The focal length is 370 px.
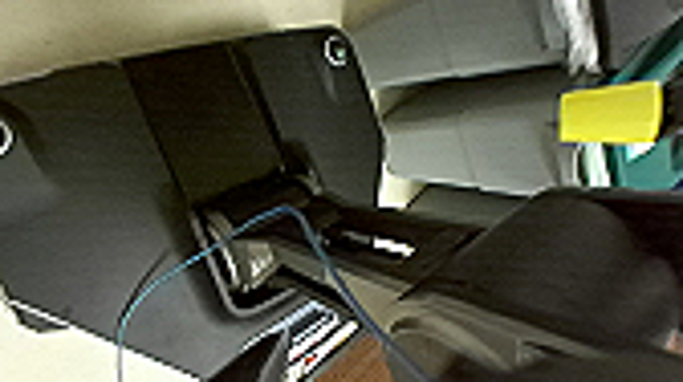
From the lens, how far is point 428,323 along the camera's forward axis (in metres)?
0.19

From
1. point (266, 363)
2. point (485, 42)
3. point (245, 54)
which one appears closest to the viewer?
point (266, 363)

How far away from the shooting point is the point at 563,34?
2.150 feet

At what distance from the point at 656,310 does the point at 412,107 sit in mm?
990

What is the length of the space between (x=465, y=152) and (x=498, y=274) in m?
0.83

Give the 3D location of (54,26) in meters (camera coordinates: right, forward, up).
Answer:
(-0.551, 0.707, 0.316)

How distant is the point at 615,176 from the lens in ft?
2.39

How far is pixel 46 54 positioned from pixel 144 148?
1.270 ft

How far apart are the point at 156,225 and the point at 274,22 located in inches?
25.46

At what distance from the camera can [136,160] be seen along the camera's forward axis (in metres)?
0.52

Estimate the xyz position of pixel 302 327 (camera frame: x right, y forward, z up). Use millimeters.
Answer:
(-68, 649, -241)

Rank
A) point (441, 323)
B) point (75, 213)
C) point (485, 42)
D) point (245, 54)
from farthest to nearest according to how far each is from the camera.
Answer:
1. point (485, 42)
2. point (245, 54)
3. point (75, 213)
4. point (441, 323)

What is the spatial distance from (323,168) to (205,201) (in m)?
0.22

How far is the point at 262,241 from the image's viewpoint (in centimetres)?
45.0

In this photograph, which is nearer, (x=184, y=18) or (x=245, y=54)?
(x=245, y=54)

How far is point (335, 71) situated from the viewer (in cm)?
72.7

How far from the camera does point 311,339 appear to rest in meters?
0.63

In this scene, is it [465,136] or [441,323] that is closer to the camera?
[441,323]

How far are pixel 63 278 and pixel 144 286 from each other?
9.5cm

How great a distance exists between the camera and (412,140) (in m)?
1.10

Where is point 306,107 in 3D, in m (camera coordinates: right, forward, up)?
(-0.065, 0.690, 0.156)

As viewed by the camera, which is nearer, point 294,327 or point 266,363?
point 266,363

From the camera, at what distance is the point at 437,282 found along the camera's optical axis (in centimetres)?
20.3
